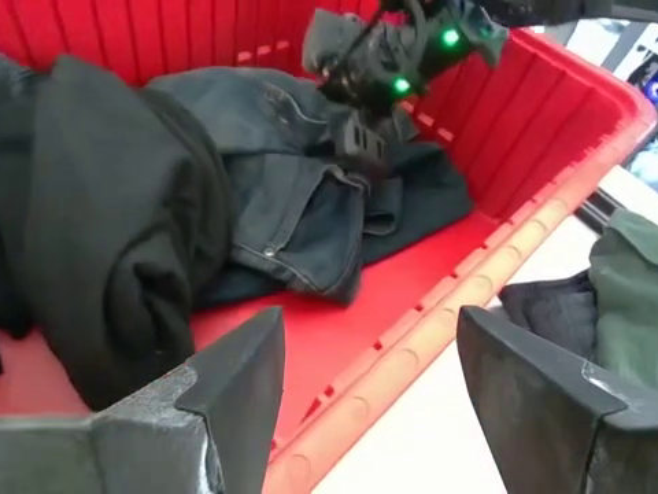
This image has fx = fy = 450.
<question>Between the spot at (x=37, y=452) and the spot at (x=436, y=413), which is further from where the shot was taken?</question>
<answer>Of the spot at (x=436, y=413) and the spot at (x=37, y=452), the more distant from the viewpoint is the spot at (x=436, y=413).</answer>
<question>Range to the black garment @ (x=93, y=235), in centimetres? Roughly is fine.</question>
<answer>The camera depth at the black garment @ (x=93, y=235) is 27cm.</answer>
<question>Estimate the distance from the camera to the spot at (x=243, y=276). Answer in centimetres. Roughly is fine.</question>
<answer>The camera is separated from the spot at (x=243, y=276) by 42cm.</answer>
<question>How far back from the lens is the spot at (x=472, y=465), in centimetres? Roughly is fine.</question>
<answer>Relative to the camera, the spot at (x=472, y=465) sits at a depth of 40cm.</answer>
